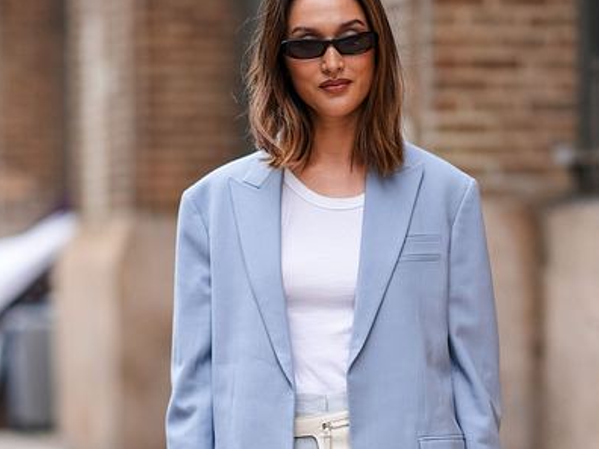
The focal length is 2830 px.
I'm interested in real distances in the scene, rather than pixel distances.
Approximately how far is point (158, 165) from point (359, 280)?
11023mm

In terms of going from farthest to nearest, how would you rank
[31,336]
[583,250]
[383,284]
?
1. [31,336]
2. [583,250]
3. [383,284]

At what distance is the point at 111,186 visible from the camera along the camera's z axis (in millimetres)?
16497

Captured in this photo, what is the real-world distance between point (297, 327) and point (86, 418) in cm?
1171

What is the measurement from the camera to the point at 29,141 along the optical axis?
2232cm

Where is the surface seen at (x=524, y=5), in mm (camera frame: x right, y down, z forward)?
(926, -904, 11641)

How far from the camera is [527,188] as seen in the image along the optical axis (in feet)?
38.8

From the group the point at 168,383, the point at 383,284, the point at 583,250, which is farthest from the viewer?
the point at 168,383

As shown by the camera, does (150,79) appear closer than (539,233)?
No

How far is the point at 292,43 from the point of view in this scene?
5107 millimetres

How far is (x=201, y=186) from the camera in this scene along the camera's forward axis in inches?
209

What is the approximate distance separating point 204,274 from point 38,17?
16.7 metres

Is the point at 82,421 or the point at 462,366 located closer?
the point at 462,366

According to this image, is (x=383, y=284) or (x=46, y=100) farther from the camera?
(x=46, y=100)

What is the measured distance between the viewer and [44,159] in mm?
22392

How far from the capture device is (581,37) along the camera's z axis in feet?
39.5

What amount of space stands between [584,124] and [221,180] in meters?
6.91

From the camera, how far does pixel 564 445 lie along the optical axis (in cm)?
1157

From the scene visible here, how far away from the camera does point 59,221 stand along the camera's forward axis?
2114 cm

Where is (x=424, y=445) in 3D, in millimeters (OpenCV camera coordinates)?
(223, 395, 5046)

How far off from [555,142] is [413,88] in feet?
2.44

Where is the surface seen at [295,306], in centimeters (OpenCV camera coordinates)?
(-1, 15, 509)

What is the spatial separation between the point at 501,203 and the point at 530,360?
68 cm
